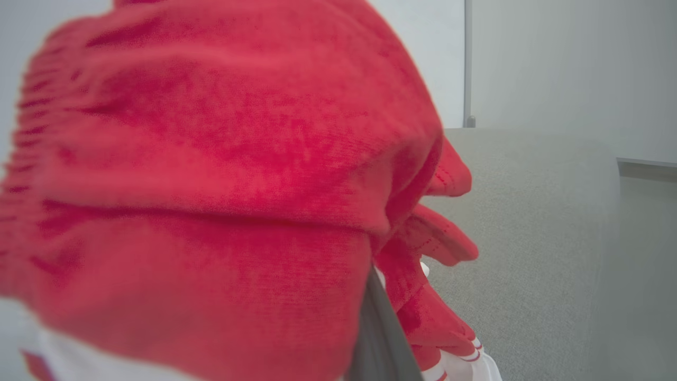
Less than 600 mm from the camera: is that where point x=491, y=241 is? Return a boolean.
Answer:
True
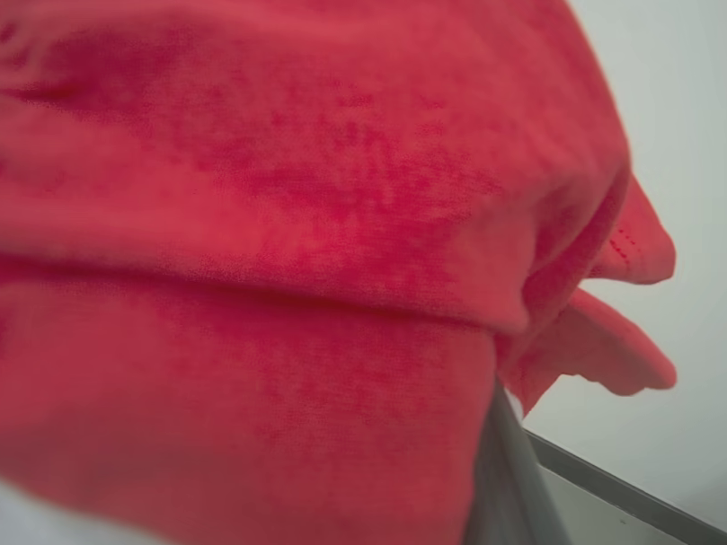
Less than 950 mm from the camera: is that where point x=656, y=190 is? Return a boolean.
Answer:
True
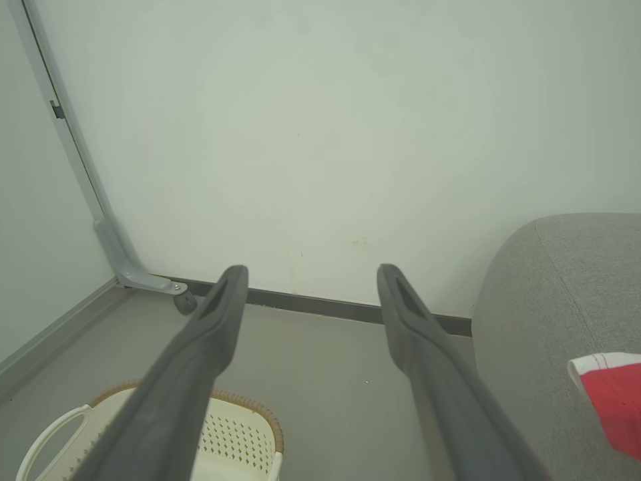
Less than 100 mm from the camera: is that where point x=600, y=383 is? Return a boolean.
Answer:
False
